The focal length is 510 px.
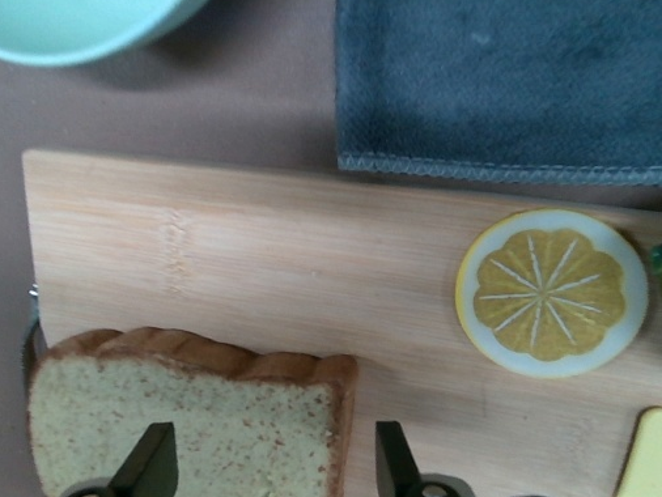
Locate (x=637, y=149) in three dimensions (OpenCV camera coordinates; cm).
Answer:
(9.6, -3.1, 16.2)

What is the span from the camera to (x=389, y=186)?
17.5 cm

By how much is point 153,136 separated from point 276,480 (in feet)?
0.476

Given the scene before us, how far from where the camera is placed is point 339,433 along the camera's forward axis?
0.609 ft

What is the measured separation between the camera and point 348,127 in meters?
0.171

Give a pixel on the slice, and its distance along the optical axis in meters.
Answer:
[202,437], 0.200 meters

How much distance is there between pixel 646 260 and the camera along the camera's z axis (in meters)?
0.160

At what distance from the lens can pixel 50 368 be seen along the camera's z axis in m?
0.205

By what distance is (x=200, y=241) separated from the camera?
0.638 feet

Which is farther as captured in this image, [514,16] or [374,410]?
[374,410]

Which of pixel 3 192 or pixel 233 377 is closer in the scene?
pixel 233 377

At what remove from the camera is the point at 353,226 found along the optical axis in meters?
0.180

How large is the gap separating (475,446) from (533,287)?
0.068 meters

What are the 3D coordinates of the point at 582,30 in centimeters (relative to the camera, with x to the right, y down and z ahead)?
(7.6, -6.6, 15.6)

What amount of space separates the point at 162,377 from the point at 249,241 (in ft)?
0.210

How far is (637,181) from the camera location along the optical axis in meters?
0.164

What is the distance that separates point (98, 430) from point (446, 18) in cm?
20.9

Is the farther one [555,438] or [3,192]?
[3,192]
